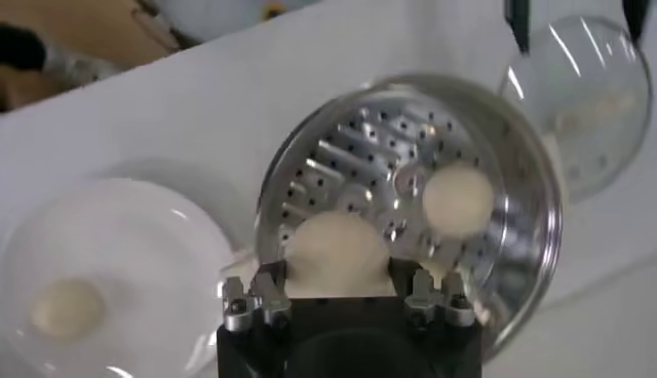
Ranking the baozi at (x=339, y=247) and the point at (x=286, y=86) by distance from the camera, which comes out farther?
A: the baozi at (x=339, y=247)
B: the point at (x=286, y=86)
B
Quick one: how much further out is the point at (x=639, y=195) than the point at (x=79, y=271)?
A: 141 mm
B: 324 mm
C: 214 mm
A
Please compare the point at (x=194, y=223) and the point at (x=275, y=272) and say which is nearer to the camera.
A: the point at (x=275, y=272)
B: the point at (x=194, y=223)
A
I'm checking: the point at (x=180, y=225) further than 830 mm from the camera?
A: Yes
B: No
B
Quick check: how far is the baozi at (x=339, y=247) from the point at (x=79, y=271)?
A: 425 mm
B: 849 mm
A
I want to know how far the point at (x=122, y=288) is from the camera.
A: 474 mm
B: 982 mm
A
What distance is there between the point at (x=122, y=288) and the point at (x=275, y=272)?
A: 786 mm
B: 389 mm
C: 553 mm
B
